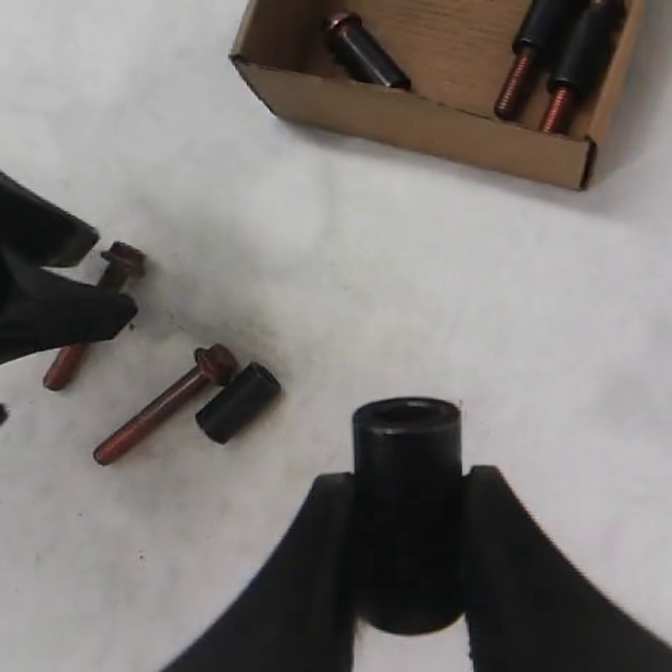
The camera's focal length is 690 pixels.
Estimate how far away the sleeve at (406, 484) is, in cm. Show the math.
True span ≈ 3.6 cm
Edge pixels: (406, 397), (406, 634)
Apparent span = 634 − 397 = 237 px
Distance = focal length × true span / apparent span = 690 × 3.6 / 237 = 10.5 cm
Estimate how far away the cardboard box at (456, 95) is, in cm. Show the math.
True span ≈ 16.0 cm
Edge pixels: (255, 95), (617, 95)
Apparent span = 617 − 255 = 362 px
Distance = focal length × true span / apparent span = 690 × 16.0 / 362 = 30.5 cm
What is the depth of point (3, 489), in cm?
33.8
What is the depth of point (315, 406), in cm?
31.4
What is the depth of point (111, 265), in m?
0.342
